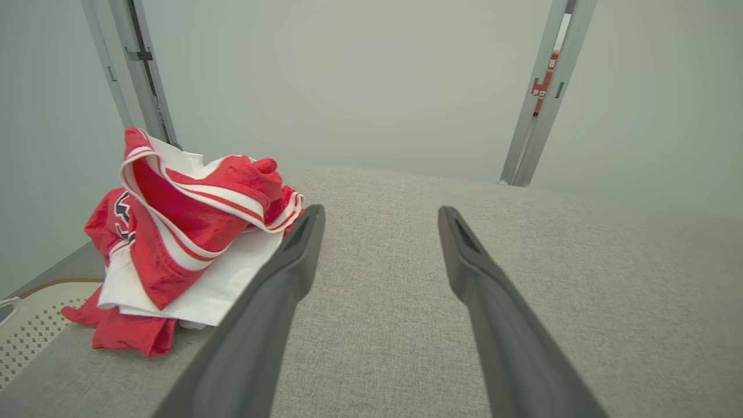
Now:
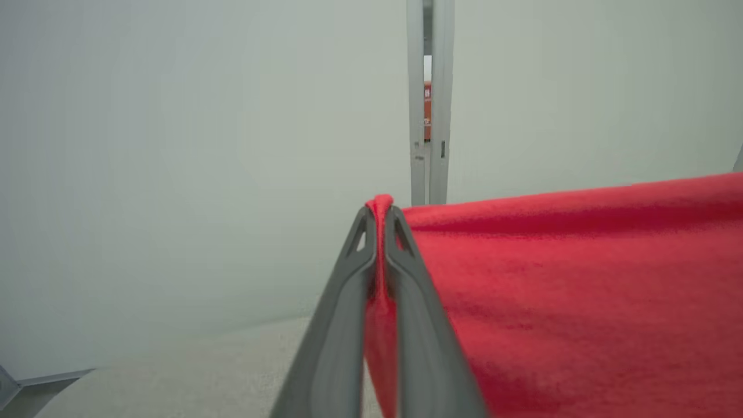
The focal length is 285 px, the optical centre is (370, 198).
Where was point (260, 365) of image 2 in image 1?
[388, 179]
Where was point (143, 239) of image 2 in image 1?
[295, 114]
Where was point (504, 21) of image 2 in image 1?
out of view
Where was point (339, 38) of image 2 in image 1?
out of view
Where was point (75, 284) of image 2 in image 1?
[240, 138]
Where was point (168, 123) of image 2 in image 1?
[337, 25]
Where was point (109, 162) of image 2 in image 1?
[289, 48]
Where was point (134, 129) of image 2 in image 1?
[313, 25]
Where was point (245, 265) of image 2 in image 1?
[358, 153]
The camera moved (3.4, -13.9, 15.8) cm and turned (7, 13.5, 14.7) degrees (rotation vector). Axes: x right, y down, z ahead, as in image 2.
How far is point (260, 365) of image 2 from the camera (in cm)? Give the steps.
Match in image 1: (388, 179)
Lens distortion: small
With the camera's turn undone = (388, 179) rotated by (-7, -13.5, -14.7) degrees = (320, 218)
Disparity in y = 218 − 365 = -147 px
Pixels from centre = 218 − 198 = 20 px
Depth = (focal length × move down − pixels from centre × move ahead) / disparity = (285 × (-13.9) − 20 × 15.8) / (-147) = (-3961.5 − 316) / (-147) = -4277.5 / (-147) = 29.1 cm
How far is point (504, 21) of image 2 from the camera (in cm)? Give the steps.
Match in image 1: out of view, so can't triangulate
Estimated depth ≈ 49.9 cm
